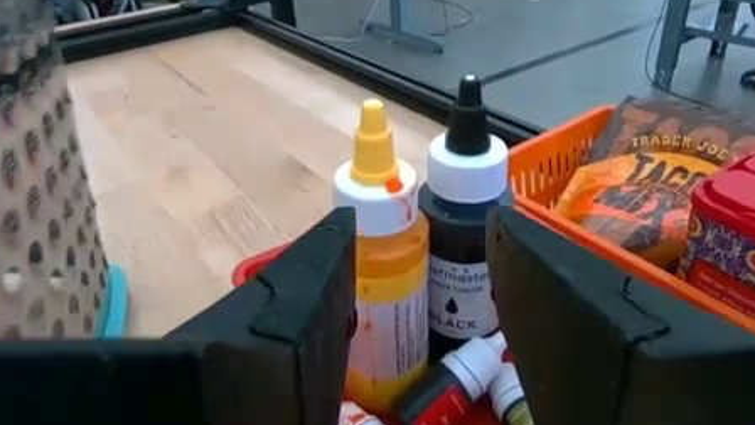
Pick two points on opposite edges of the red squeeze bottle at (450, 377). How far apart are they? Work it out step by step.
Physical size: about 1.6 cm
Endpoints: (438, 364), (472, 401)
Size in the image = sqrt((472 - 438)^2 + (401 - 364)^2) = 50 px
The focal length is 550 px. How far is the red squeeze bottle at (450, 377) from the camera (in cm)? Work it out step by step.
Depth = focal length * physical size / size in the image = 550 * 1.6 / 50 = 17.6 cm
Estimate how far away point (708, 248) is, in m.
0.18
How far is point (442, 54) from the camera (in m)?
3.03
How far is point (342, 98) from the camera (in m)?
0.47
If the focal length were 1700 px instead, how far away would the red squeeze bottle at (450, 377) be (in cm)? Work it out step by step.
Depth = focal length * physical size / size in the image = 1700 * 1.6 / 50 = 54.4 cm
